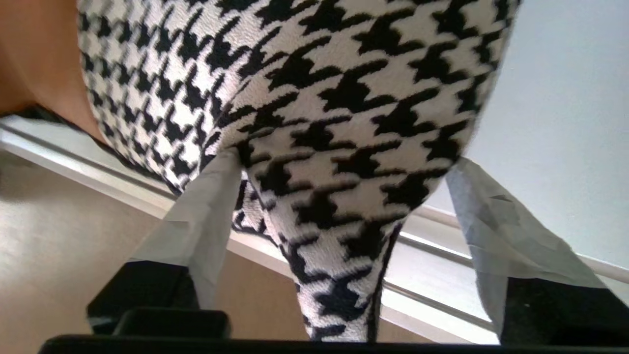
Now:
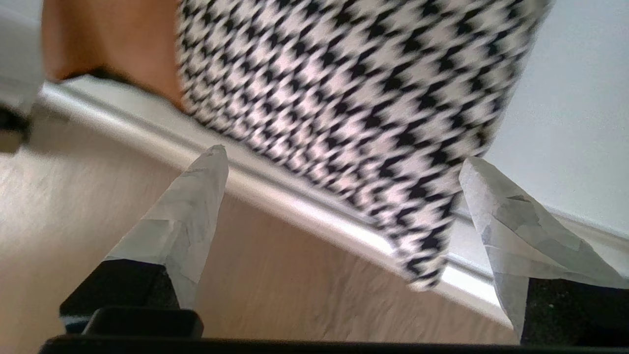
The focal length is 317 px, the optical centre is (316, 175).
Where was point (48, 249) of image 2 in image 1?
[25, 301]
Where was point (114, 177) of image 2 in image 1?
[86, 222]
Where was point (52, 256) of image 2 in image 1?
[29, 309]
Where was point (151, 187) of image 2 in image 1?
[124, 231]
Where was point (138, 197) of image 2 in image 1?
[111, 243]
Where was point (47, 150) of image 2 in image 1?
[17, 196]
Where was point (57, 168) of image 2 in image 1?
[28, 215]
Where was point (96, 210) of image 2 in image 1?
[70, 258]
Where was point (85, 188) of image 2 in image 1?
[57, 235]
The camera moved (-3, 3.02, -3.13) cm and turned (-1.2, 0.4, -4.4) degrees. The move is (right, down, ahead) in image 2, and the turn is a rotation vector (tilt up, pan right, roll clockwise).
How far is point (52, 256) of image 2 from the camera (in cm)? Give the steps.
Match in image 1: (29, 309)
Lens distortion: small
Without the rotation = (29, 309) rotated by (1.2, -0.4, 4.4) degrees = (18, 280)
Shift in x = 18 − 52 = -34 px
Pixels from centre = 18 − 316 = -298 px
Depth = (focal length × move right − pixels from centre × move ahead) / shift = (317 × (-3) − (-298) × (-3.13)) / (-34) = (-951 − 932.74) / (-34) = -1883.74 / (-34) = 55.4 cm
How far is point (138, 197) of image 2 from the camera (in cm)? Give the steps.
Match in image 1: (111, 243)
Lens distortion: small
Without the rotation = (111, 243) rotated by (1.2, -0.4, 4.4) degrees = (104, 220)
Shift in x = 104 − 138 = -34 px
Pixels from centre = 104 − 316 = -212 px
Depth = (focal length × move right − pixels from centre × move ahead) / shift = (317 × (-3) − (-212) × (-3.13)) / (-34) = (-951 − 663.56) / (-34) = -1614.56 / (-34) = 47.5 cm
